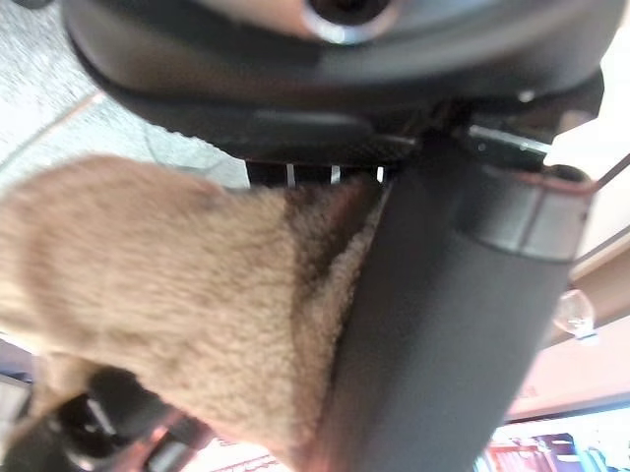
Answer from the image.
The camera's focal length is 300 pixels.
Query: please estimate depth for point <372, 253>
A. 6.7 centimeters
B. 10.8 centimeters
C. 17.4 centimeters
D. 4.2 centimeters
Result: A
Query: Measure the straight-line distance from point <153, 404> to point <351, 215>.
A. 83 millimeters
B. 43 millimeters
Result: A
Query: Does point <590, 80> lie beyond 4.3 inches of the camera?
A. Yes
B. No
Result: B
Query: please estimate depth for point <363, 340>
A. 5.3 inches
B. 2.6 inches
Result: B
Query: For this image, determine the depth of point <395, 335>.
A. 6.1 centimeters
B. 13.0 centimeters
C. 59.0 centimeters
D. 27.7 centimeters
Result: A
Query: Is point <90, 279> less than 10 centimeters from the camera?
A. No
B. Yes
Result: B
